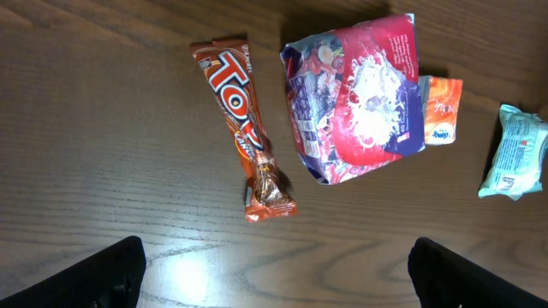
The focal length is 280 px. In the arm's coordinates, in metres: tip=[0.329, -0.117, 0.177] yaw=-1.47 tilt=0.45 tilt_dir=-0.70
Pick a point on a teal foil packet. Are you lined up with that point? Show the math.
Teal foil packet: pixel (512, 180)
Where the gripper would land: (213, 161)
Gap right in the picture ≈ 0.399 m
Gap up in the picture ≈ -0.039 m
Picture right, in the arm's axes = (cos(yaw), sin(yaw)) = (cos(-1.47), sin(-1.47)) = (0.101, -0.995)
Picture up, in the arm's axes = (-sin(yaw), cos(yaw)) = (0.995, 0.101)
Move = gap right × picture right + gap up × picture up = 0.399 × (0.101, -0.995) + (-0.039) × (0.995, 0.101) = (0.001, -0.401) m
Goal = tip + move = (0.329, -0.117) + (0.001, -0.401) = (0.330, -0.518) m
Length of the move = √(0.001² + (-0.401)²) = 0.401 m
Lined up (within 0.02 m)? 0.401 ≥ 0.02, so no
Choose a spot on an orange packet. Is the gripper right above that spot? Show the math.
Orange packet: pixel (221, 56)
Where the gripper would land: (213, 161)
Gap right in the picture ≈ 0.005 m
Gap up in the picture ≈ 0.094 m
Picture right, in the arm's axes = (cos(yaw), sin(yaw)) = (cos(-1.47), sin(-1.47)) = (0.101, -0.995)
Picture up, in the arm's axes = (-sin(yaw), cos(yaw)) = (0.995, 0.101)
Move = gap right × picture right + gap up × picture up = 0.005 × (0.101, -0.995) + 0.094 × (0.995, 0.101) = (0.094, 0.005) m
Goal = tip + move = (0.329, -0.117) + (0.094, 0.005) = (0.423, -0.112) m
Length of the move = √(0.094² + 0.005²) = 0.094 m
Lined up (within 0.02 m)? 0.094 ≥ 0.02, so no
